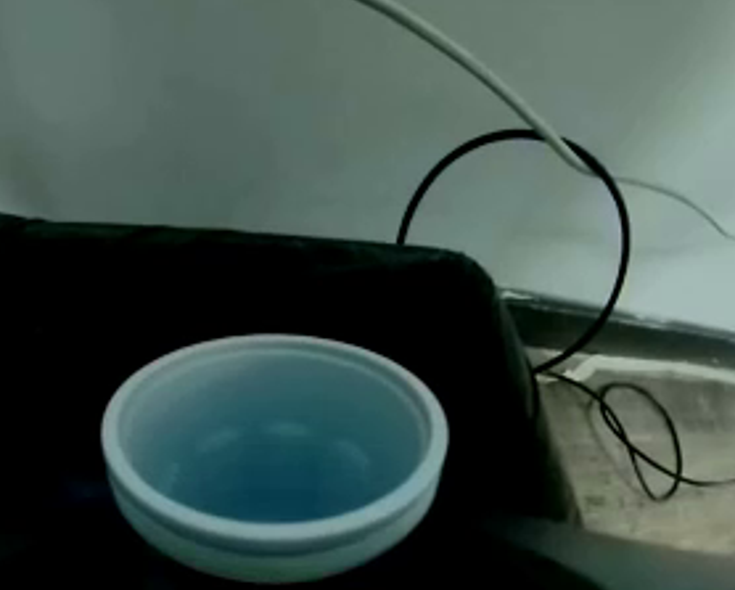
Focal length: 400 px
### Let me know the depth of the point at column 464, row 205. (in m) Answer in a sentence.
The depth at the point at column 464, row 205 is 0.334m.

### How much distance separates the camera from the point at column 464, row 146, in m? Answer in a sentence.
The point at column 464, row 146 is at a depth of 0.289m.

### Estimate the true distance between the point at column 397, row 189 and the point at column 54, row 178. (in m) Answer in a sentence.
The Euclidean distance from the point at column 397, row 189 to the point at column 54, row 178 measures 0.279m.

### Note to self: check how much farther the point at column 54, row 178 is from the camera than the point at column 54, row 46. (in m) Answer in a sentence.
Along the depth axis, the point at column 54, row 178 lies beyond the point at column 54, row 46 by 0.073m.

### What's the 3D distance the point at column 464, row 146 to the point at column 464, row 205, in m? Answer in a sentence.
A straight line from the point at column 464, row 146 to the point at column 464, row 205 would be 0.057m long.

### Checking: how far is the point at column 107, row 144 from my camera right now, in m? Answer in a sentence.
From the look of it, the point at column 107, row 144 is 0.239m from the camera.

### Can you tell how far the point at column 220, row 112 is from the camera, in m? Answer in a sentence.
The depth of the point at column 220, row 112 is 0.241m.

